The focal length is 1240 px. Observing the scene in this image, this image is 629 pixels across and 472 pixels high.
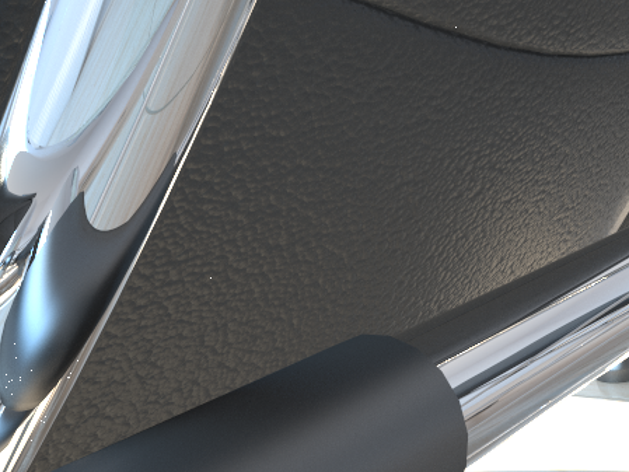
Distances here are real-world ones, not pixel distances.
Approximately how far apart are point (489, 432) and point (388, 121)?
0.48ft

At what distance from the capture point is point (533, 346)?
8.8 inches

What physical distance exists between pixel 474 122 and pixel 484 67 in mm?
20

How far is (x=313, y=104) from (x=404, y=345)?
0.13 meters

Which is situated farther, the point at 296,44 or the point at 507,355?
the point at 296,44

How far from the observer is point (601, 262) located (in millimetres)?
262

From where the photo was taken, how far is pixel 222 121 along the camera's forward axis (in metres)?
0.31

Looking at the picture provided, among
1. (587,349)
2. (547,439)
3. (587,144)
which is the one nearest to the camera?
(587,349)

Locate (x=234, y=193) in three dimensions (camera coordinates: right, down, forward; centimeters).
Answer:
(-2, -1, 32)

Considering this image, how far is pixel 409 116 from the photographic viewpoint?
1.14 ft

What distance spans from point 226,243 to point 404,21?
8 cm

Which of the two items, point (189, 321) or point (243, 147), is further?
point (189, 321)

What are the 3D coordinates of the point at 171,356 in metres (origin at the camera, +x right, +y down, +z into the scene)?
(-0.04, 0.03, 0.35)

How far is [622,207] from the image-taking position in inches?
22.3

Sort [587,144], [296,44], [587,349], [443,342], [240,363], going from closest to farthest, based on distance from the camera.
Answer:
[443,342], [587,349], [296,44], [240,363], [587,144]

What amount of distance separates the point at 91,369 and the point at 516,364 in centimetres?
15

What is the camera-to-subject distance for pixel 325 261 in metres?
0.37

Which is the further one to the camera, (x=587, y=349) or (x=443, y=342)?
(x=587, y=349)

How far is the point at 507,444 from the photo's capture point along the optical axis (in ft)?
5.62

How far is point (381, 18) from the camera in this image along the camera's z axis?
0.32 m

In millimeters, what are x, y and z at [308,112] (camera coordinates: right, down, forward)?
(-1, -32, 321)

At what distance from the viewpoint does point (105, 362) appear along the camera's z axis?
1.11ft

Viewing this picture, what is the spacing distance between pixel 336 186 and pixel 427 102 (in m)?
0.03
